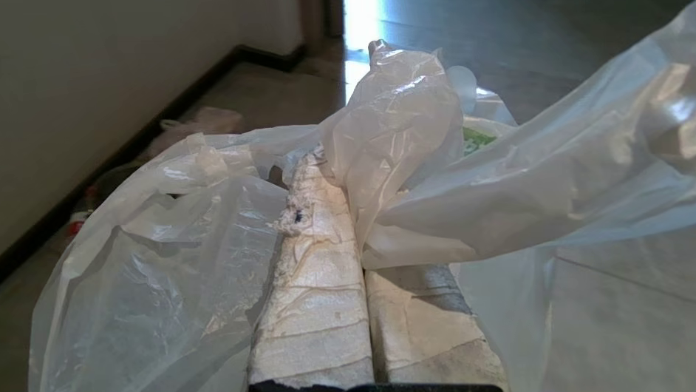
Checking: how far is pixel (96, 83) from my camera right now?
963 mm

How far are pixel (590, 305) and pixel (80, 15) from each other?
1078 mm

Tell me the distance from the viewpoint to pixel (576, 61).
1375 mm

